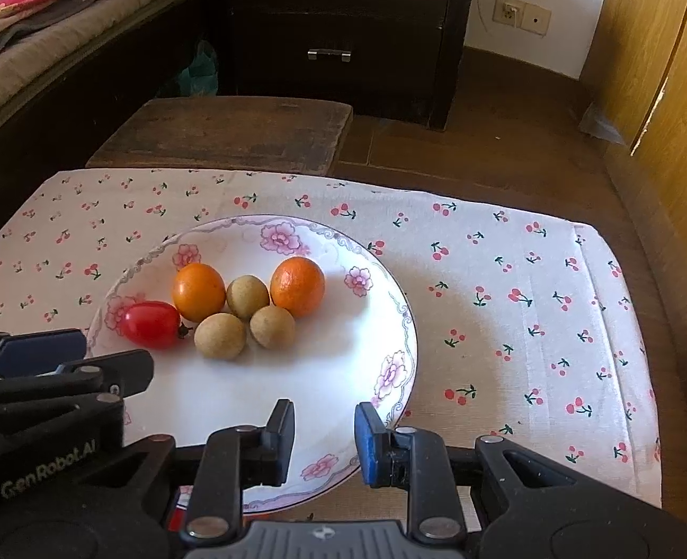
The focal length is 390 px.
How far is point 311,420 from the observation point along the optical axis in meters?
0.196

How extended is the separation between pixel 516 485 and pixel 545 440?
163 mm

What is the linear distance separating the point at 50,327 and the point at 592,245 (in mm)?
441

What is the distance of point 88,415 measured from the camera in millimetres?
78

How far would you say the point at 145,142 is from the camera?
14.95 inches

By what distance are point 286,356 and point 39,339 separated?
135 mm

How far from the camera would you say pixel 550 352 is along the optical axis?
23.1 cm

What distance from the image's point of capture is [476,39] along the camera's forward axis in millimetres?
989

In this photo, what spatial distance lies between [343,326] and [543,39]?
3.989ft

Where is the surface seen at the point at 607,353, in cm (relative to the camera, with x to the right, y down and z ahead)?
(18.7, 4.7, 23.0)

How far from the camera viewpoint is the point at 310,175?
0.333 metres

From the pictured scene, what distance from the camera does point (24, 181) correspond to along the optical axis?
35.5 cm

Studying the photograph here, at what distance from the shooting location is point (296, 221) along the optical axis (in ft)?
0.835

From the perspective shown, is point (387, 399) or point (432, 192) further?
point (432, 192)

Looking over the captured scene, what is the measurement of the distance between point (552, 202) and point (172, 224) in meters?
0.761

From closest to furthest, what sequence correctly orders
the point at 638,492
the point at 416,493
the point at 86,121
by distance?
the point at 416,493, the point at 638,492, the point at 86,121

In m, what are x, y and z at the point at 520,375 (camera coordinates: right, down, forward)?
(0.110, 0.057, 0.222)

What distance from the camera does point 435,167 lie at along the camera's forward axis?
31.14 inches

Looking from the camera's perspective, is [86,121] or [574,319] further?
[86,121]

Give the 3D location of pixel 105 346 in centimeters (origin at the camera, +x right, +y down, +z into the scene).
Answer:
(-13.8, 3.6, 19.6)

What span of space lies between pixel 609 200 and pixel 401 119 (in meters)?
0.544

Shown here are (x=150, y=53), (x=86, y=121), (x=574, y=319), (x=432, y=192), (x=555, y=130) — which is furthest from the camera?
(x=555, y=130)

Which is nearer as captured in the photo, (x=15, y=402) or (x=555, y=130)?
(x=15, y=402)
